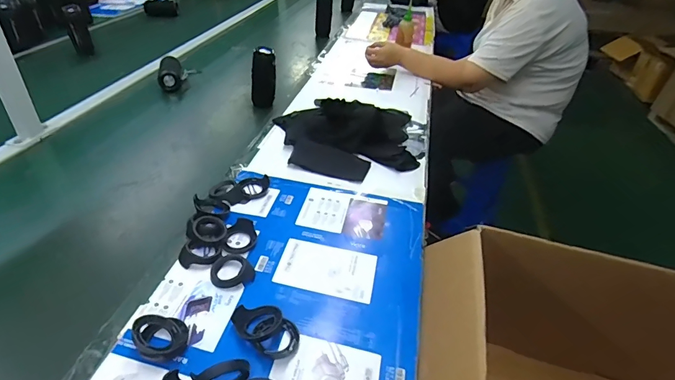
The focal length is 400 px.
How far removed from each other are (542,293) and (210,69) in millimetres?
1165

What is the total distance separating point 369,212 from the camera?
0.744 m

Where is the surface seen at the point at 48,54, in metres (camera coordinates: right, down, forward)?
(-1.054, -0.495, 1.369)

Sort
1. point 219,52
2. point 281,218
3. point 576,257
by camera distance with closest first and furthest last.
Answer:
1. point 281,218
2. point 576,257
3. point 219,52

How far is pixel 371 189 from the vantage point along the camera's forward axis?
821 mm

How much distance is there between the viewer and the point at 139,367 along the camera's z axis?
0.450 metres

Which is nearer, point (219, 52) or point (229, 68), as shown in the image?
point (229, 68)

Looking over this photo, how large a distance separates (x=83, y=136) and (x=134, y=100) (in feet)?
0.609

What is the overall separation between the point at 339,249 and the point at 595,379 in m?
0.715

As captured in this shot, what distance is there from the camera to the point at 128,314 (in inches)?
20.05

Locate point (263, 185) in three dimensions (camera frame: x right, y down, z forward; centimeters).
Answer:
(-14.8, -0.9, 77.7)

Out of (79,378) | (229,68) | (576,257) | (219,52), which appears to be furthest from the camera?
(219,52)

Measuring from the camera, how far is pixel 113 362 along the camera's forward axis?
0.450 metres

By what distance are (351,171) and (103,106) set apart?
2.411 ft

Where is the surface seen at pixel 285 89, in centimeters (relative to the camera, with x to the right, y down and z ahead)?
(-16.8, -31.5, 126.0)

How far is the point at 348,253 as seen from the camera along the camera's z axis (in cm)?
64.9

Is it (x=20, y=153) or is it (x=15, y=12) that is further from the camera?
(x=15, y=12)

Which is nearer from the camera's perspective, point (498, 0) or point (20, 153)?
point (20, 153)

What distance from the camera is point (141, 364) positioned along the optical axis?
453mm

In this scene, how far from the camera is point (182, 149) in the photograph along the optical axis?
2.940 feet

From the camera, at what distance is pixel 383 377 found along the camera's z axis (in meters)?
0.484

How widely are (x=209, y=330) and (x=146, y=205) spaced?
36.6 centimetres

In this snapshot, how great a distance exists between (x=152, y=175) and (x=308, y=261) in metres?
0.415
